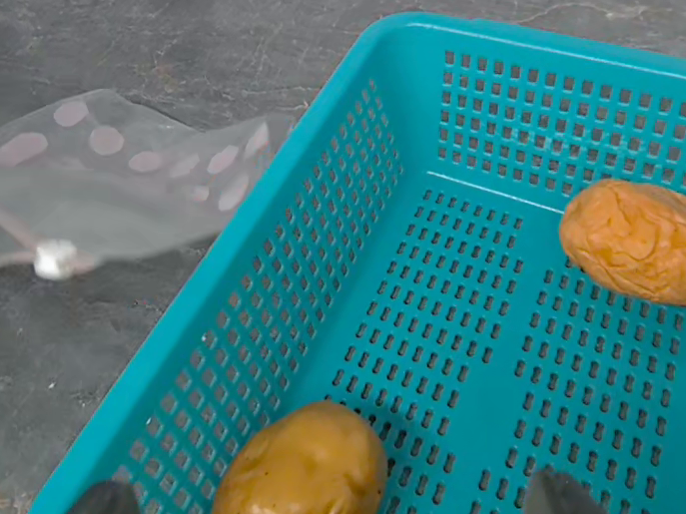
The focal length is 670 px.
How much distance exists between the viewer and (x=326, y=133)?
1.221 ft

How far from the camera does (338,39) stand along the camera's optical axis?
0.58 metres

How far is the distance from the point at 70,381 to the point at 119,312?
0.05m

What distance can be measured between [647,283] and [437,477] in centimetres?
14.6

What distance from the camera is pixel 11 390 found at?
420 millimetres

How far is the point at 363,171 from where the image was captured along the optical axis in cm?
41.5

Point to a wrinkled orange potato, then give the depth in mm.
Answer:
(645, 240), 367 mm

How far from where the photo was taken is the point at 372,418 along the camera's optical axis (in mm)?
385

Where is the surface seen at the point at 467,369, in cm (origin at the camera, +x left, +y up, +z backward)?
(-6.9, -5.5, -39.5)

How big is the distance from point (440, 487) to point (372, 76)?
8.50 inches

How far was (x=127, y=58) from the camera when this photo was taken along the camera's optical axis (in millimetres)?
594

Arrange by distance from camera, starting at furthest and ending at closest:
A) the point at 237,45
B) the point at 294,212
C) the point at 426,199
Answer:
the point at 237,45
the point at 426,199
the point at 294,212

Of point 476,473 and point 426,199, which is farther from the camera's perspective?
point 426,199

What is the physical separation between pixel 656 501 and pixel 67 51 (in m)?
0.57

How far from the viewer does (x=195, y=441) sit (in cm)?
32.2

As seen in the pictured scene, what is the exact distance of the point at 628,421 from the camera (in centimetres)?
36.7

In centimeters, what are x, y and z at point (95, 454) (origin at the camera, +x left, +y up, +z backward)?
(9.6, -6.8, -27.4)

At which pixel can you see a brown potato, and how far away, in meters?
[295,496], 0.312 meters
